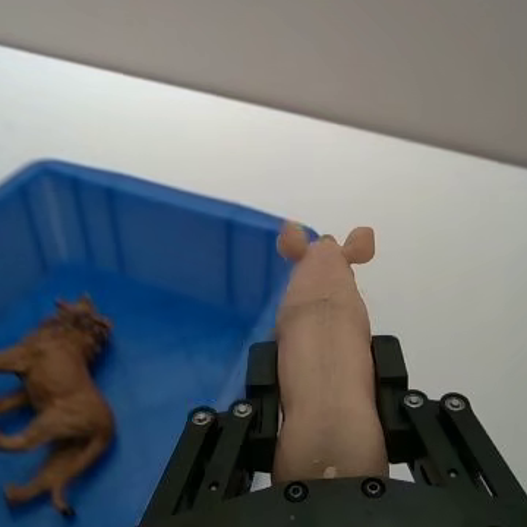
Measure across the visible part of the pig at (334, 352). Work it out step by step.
Actual size ≈ 2.5 cm
Endpoints: (278, 352), (369, 352)
Size in the image = 369 - 278 = 91 px
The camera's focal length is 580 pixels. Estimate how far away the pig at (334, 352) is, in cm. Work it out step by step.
Distance from the camera = focal length × actual size / size in the image = 580 × 2.5 / 91 = 15.9 cm
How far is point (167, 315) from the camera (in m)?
0.337
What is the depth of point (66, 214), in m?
0.344
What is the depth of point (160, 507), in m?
0.116
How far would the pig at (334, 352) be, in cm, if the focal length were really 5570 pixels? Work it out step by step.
Distance from the camera = focal length × actual size / size in the image = 5570 × 2.5 / 91 = 153.0 cm
